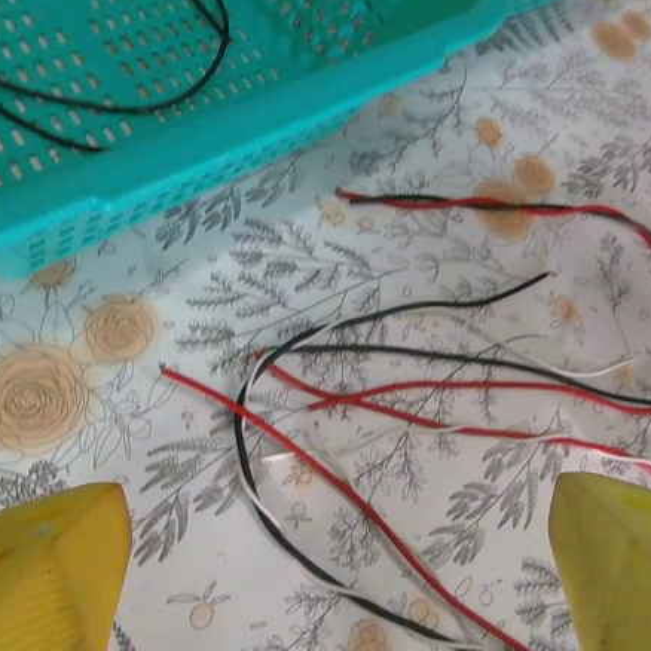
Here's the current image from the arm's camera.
Question: Is the gripper to the left or right of the teal basket at [81, 18] in the image?
Answer: right

Question: Will moving the gripper forward by 0.6 m undershoot the teal basket at [81, 18] at the fingertips? (yes/no)
Answer: no

Question: down or up in the image to keep the gripper away from the teal basket at [81, 18]?
Answer: down

